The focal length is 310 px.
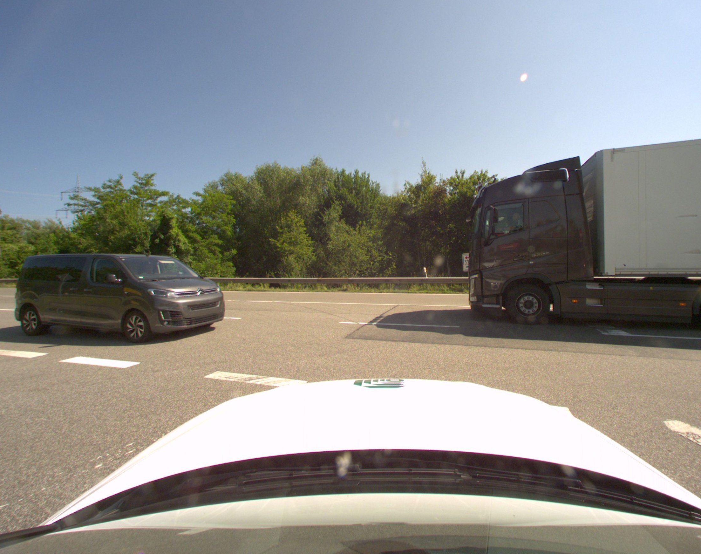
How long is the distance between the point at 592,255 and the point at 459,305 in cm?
421

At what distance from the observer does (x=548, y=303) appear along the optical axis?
6965mm

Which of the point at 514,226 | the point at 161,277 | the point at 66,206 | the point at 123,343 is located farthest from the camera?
the point at 66,206

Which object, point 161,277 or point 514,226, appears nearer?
point 514,226

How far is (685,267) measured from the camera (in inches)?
234

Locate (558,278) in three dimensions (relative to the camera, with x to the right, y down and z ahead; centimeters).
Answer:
(491, 4, 687)

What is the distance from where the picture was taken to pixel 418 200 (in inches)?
772

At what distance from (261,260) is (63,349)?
3524 cm

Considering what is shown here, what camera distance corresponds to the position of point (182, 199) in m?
31.4

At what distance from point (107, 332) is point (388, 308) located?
7.21m

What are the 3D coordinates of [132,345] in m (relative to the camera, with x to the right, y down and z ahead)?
(-4.26, 1.32, 6.53)

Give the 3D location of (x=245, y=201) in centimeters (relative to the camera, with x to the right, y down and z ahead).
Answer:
(-1145, -830, 3489)

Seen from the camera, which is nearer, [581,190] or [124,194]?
[581,190]

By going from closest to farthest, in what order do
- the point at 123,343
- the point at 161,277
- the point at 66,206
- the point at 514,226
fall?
the point at 123,343
the point at 514,226
the point at 161,277
the point at 66,206

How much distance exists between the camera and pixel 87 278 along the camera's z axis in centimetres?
707

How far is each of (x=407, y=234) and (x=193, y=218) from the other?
24202 millimetres

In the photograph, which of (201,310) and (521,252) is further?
(201,310)

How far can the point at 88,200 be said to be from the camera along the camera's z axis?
37628 mm

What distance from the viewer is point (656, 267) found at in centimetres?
614

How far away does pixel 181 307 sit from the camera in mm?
7571

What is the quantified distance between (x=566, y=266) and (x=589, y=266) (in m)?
0.46

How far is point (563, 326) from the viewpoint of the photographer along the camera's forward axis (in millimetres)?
6736

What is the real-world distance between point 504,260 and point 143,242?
27295 millimetres
